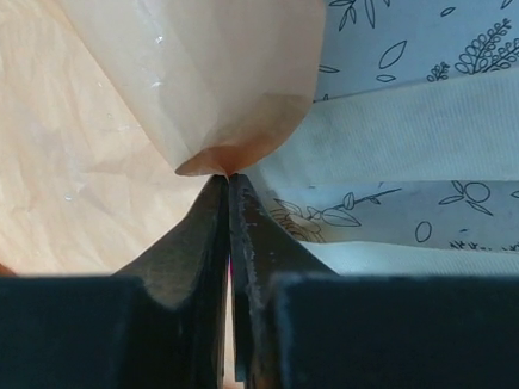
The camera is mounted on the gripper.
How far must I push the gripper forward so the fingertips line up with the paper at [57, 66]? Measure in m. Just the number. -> 0.037
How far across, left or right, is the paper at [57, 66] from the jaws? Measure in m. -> left: 0.055
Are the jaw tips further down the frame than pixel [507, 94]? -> yes
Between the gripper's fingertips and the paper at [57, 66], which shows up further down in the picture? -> the gripper's fingertips
